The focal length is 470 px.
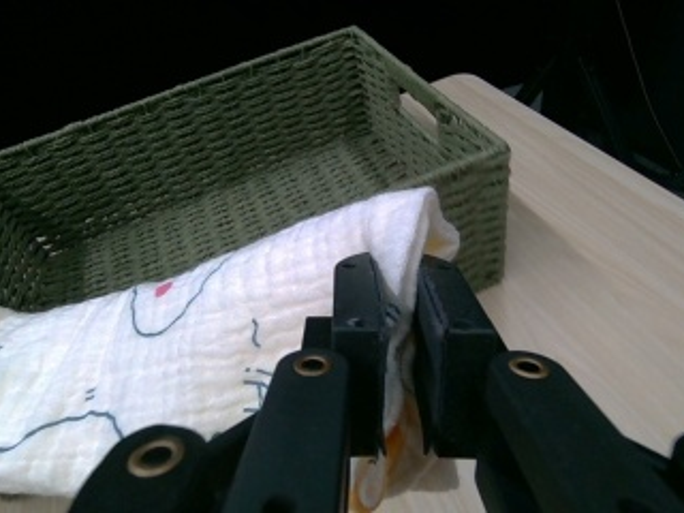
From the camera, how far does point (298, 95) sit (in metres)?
0.477

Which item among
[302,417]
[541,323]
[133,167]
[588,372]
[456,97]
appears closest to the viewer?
[302,417]

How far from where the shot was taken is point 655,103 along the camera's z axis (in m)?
1.225

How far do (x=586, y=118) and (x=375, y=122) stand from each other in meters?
1.163

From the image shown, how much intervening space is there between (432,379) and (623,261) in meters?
0.335

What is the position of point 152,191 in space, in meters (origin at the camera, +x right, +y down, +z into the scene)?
(-0.195, -0.067, 0.480)

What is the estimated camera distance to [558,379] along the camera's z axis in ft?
0.222

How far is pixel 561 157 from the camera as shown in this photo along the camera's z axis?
45.4cm

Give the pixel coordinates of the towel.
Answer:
(159, 345)

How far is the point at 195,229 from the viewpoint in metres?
0.469

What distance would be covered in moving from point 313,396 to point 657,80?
58.03 inches

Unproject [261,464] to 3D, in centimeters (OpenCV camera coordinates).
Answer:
(-0.9, 2.4, 5.4)

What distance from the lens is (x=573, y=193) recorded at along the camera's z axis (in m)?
0.413

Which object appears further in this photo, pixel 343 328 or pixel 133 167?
pixel 133 167

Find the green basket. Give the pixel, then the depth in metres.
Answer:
[216, 180], 0.499 metres

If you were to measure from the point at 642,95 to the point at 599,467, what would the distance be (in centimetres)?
149.0

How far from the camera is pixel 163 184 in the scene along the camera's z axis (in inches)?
18.90

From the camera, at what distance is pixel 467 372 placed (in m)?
0.076

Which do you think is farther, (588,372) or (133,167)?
(133,167)
